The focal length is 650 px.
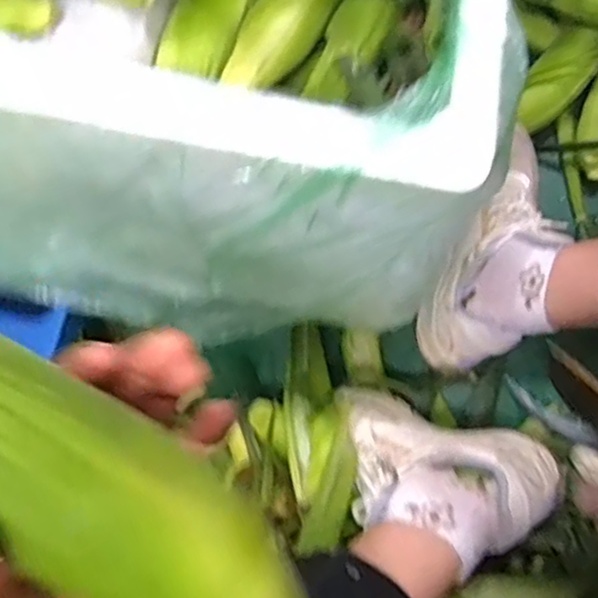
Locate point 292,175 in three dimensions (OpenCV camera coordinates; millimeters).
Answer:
(-3, -67, 354)

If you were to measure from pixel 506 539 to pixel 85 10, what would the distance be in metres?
0.54

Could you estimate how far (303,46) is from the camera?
19.67 inches

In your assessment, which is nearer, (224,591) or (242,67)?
(224,591)

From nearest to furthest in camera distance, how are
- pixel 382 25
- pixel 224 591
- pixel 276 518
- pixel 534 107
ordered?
pixel 224 591
pixel 382 25
pixel 276 518
pixel 534 107

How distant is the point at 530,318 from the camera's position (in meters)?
0.58

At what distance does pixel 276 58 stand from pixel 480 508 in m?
0.41

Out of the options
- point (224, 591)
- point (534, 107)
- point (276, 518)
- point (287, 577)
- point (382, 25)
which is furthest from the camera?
point (534, 107)

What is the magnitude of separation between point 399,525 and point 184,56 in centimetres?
40.6

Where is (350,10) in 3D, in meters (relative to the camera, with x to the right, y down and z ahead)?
(0.039, -0.229, 0.491)

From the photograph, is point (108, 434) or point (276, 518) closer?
point (108, 434)

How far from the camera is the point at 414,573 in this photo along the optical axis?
53.9cm

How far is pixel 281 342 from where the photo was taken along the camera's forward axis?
0.76 m

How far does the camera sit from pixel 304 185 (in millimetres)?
359

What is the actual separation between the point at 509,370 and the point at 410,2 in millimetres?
395

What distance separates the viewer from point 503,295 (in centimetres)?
60.6

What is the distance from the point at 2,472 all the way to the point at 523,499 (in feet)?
1.55

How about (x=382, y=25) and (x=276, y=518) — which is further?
(x=276, y=518)

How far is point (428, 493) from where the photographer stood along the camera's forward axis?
577mm

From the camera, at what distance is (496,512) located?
1.890ft

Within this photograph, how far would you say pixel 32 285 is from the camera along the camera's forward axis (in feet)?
1.89

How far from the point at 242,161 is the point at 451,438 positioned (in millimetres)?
378

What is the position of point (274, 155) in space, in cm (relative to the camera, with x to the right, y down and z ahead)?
(-1.3, -7.7, 34.6)
